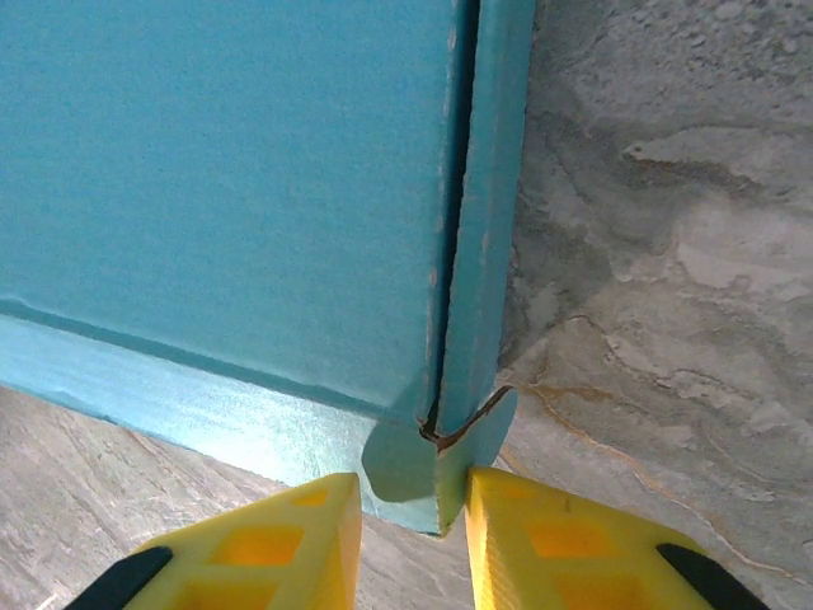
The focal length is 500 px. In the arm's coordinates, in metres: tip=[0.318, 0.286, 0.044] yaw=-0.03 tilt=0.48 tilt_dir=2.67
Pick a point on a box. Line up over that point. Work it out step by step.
Box: at (216, 178)
Spot straight below the gripper: (413, 493)
Offset right in the image ≈ -0.035 m
Offset up in the image ≈ 0.058 m
Image right, in the arm's axes = (cos(yaw), sin(yaw)) = (cos(-0.03), sin(-0.03)) = (1.000, -0.030)
Image up, in the arm's axes = (-sin(yaw), cos(yaw)) = (0.030, 1.000)
Move = offset right × image right + offset up × image up = -0.035 × (1.000, -0.030) + 0.058 × (0.030, 1.000) = (-0.033, 0.059) m
Target = tip + move = (0.318, 0.286) + (-0.033, 0.059) = (0.285, 0.345) m
Length of the move = √((-0.033)² + 0.059²) = 0.068 m
Lined up already (within 0.02 m)? 0.068 ≥ 0.02, so no
